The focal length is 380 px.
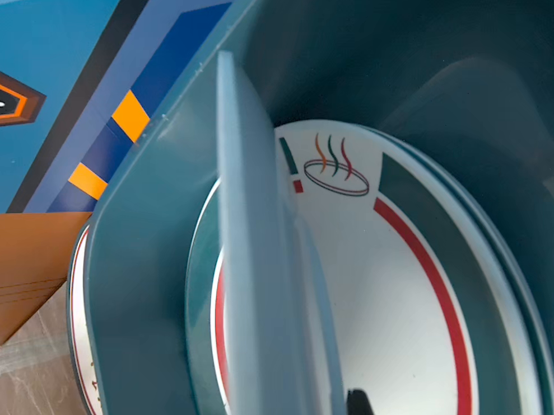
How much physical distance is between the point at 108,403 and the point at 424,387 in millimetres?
154

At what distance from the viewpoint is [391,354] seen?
135 mm

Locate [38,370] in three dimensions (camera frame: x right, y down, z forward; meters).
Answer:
(-0.302, 0.197, 0.539)

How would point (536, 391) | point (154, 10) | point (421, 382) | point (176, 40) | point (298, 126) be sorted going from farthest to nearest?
point (176, 40), point (154, 10), point (298, 126), point (421, 382), point (536, 391)

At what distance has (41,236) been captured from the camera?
1.243ft

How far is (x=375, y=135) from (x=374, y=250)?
40 mm

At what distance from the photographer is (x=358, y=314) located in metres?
0.146

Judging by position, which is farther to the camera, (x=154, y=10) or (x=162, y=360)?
(x=162, y=360)

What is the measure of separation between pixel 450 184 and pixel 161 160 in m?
0.123

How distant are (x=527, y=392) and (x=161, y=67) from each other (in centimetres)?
21.3

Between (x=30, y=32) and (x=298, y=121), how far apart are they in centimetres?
12.1

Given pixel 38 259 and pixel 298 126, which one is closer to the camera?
pixel 298 126

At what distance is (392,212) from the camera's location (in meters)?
0.129

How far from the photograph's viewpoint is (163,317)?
0.227m

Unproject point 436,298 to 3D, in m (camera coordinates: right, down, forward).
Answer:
(0.053, 0.028, 0.120)

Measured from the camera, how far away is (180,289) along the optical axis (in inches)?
9.18

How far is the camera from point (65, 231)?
1.249 feet

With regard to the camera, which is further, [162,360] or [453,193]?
[162,360]

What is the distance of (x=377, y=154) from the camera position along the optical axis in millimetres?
127

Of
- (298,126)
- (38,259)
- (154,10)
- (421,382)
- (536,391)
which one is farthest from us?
(38,259)

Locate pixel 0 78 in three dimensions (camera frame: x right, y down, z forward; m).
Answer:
(-0.128, -0.057, 0.194)

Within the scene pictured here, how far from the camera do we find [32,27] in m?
0.173

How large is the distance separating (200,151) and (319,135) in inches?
2.35
